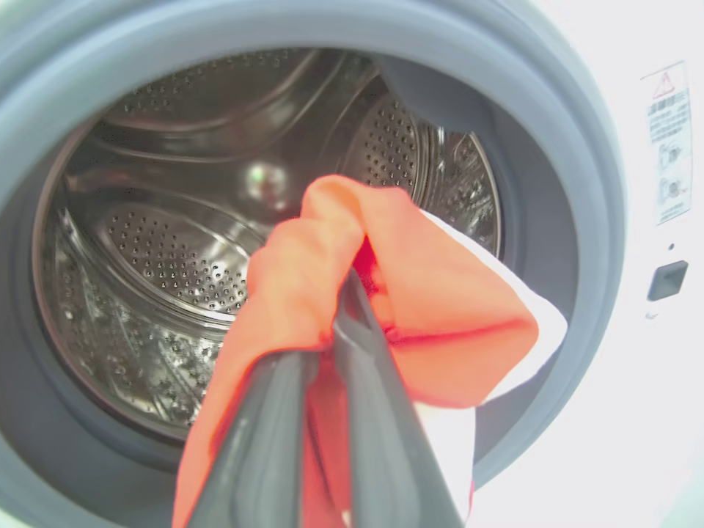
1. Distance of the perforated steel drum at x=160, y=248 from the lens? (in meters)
0.523 meters
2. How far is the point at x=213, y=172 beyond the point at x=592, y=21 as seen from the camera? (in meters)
0.340 meters
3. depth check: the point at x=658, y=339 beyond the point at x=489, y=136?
yep
